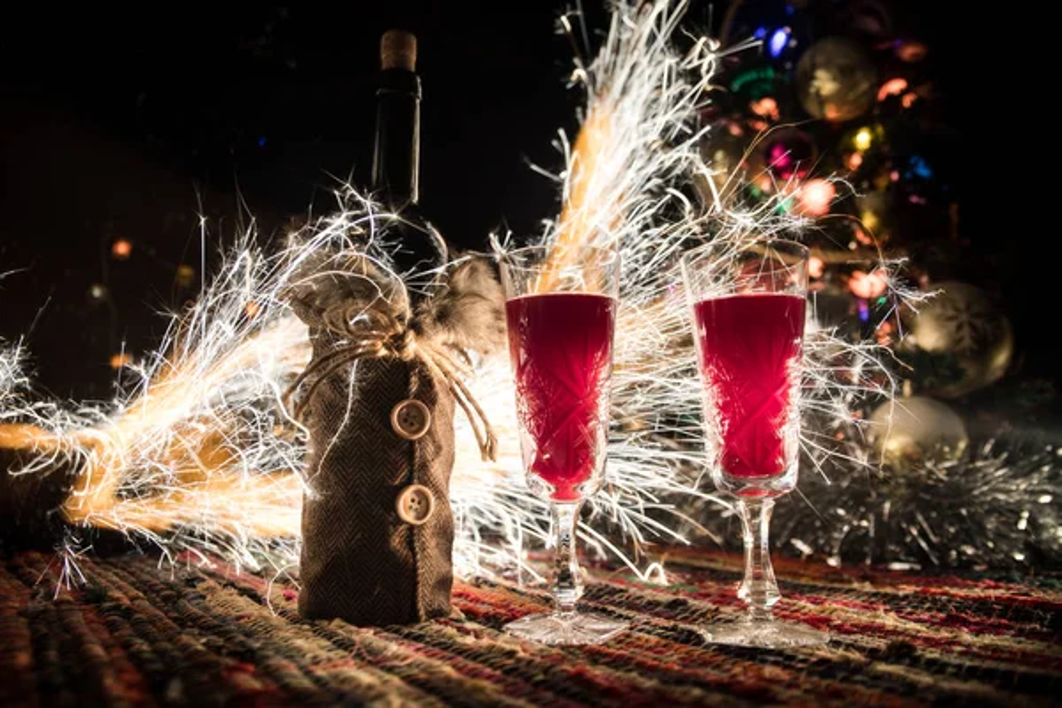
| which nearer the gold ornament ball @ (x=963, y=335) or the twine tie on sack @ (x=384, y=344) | twine tie on sack |
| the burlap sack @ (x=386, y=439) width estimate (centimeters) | 8.8 |
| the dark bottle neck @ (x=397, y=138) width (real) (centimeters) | 2.2 |
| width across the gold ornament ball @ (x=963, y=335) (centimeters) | 7.7 |
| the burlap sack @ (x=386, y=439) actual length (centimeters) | 16.2 |
